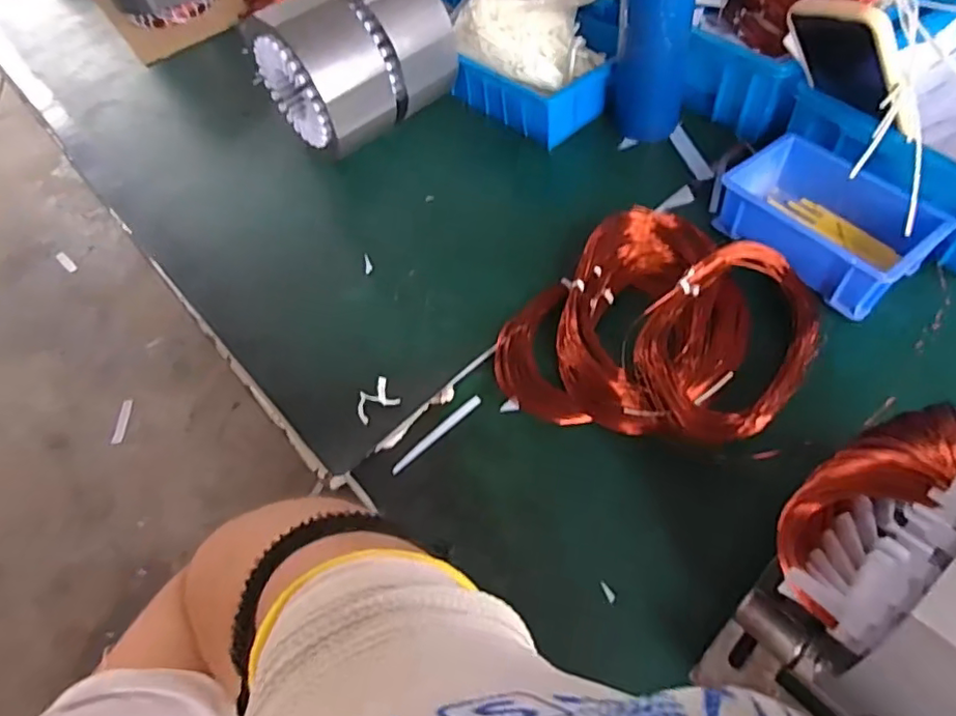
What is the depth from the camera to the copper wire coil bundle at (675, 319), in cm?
43.8
